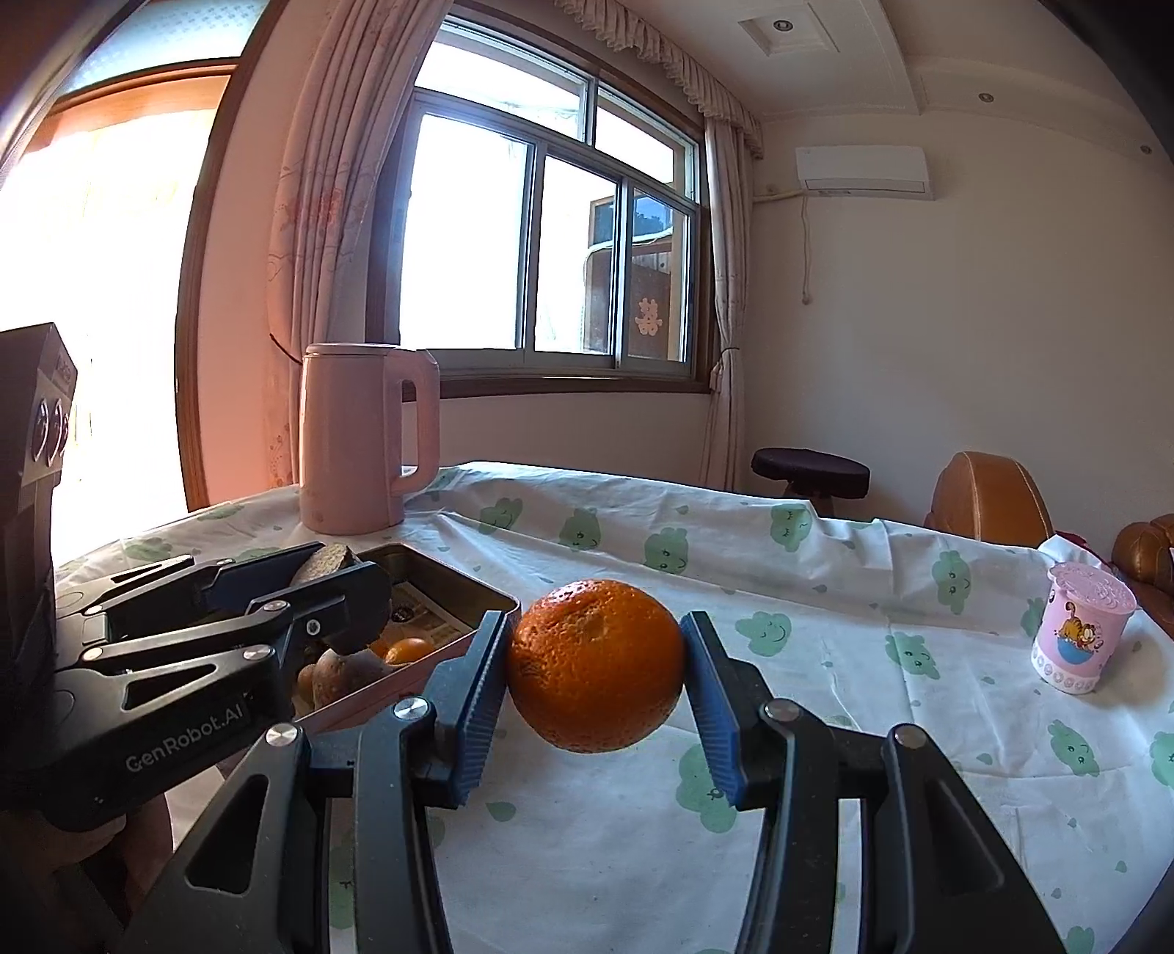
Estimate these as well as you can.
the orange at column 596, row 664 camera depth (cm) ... 9.5
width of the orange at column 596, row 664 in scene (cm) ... 4.3
